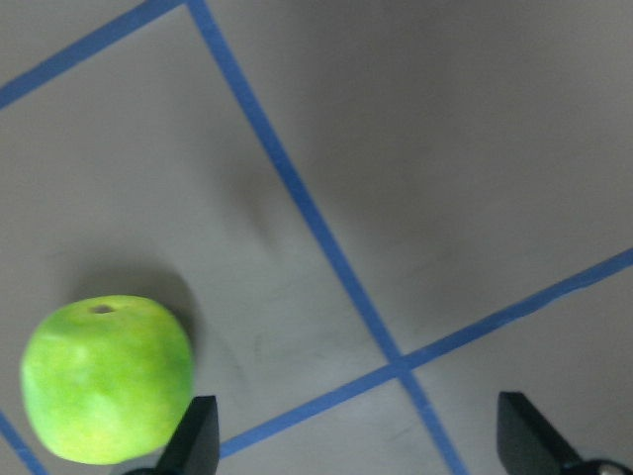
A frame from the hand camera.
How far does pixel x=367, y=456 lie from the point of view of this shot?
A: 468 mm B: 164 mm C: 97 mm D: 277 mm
D
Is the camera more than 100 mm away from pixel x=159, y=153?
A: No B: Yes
B
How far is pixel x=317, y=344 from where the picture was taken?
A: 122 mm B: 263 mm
B
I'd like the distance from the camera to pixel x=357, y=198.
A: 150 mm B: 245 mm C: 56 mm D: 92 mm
B
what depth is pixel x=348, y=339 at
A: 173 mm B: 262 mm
B
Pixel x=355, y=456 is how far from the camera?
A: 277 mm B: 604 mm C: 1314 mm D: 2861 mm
A
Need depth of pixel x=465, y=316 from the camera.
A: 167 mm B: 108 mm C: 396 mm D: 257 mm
D
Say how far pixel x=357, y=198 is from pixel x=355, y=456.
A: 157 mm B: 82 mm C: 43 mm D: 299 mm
A
